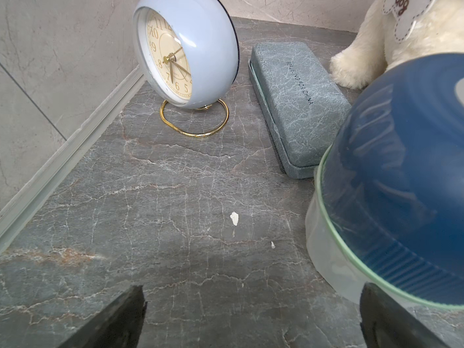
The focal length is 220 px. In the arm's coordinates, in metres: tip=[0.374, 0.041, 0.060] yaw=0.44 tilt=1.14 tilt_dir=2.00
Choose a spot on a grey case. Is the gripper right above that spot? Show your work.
Grey case: pixel (298, 104)
Spot straight below the gripper: (249, 317)
Gap right in the picture ≈ 0.043 m
Gap up in the picture ≈ 0.148 m
Picture right, in the arm's axes = (cos(yaw), sin(yaw)) = (cos(0.44), sin(0.44)) = (0.905, 0.426)
Picture up, in the arm's axes = (-sin(yaw), cos(yaw)) = (-0.426, 0.905)
Move = gap right * picture right + gap up * picture up = 0.043 * (0.905, 0.426) + 0.148 * (-0.426, 0.905) = (-0.024, 0.152) m
New position = tip + move = (0.374, 0.041) + (-0.024, 0.152) = (0.350, 0.193) m
Length of the move = sqrt((-0.024)^2 + 0.152^2) = 0.154 m
Lined up (within 0.02 m)? 0.154 >= 0.02, so no
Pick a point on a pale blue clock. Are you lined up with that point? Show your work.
Pale blue clock: pixel (186, 52)
Spot straight below the gripper: (249, 317)
Gap right in the picture ≈ -0.049 m
Gap up in the picture ≈ 0.151 m
Picture right, in the arm's axes = (cos(yaw), sin(yaw)) = (cos(0.44), sin(0.44)) = (0.905, 0.426)
Picture up, in the arm's axes = (-sin(yaw), cos(yaw)) = (-0.426, 0.905)
Move = gap right * picture right + gap up * picture up = -0.049 * (0.905, 0.426) + 0.151 * (-0.426, 0.905) = (-0.109, 0.116) m
New position = tip + move = (0.374, 0.041) + (-0.109, 0.116) = (0.265, 0.157) m
Length of the move = sqrt((-0.109)^2 + 0.116^2) = 0.159 m
Lined up (within 0.02 m)? 0.159 >= 0.02, so no
